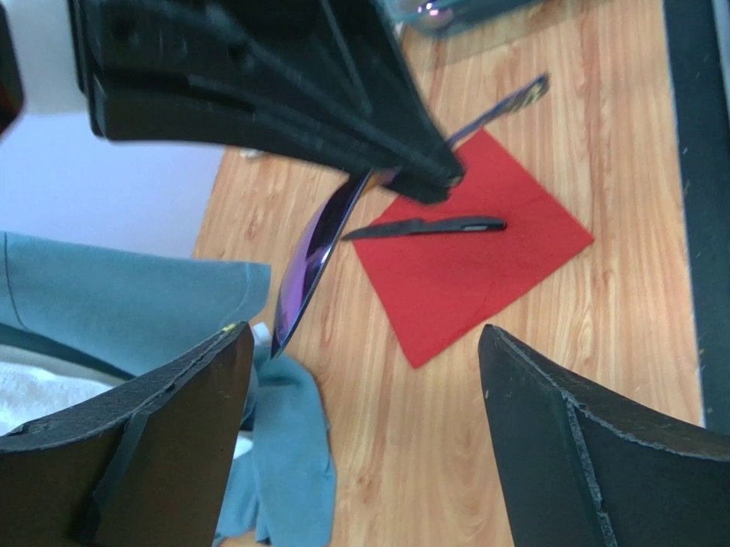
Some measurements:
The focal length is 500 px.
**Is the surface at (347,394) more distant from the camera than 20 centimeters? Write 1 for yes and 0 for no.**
1

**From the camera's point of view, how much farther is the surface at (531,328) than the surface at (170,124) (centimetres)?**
26.0

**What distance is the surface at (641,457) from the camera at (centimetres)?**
6.2

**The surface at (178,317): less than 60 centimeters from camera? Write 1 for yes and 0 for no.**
1

